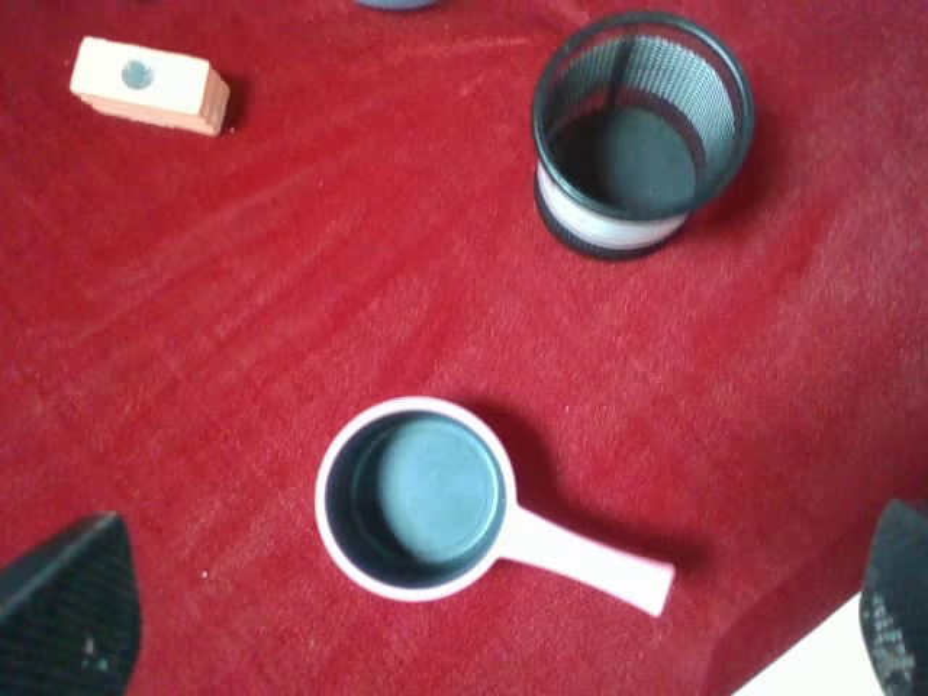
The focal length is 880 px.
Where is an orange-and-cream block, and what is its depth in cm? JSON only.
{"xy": [137, 83], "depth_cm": 43.0}
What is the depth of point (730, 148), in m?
0.366
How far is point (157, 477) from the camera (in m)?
0.442
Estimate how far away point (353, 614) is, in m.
0.431
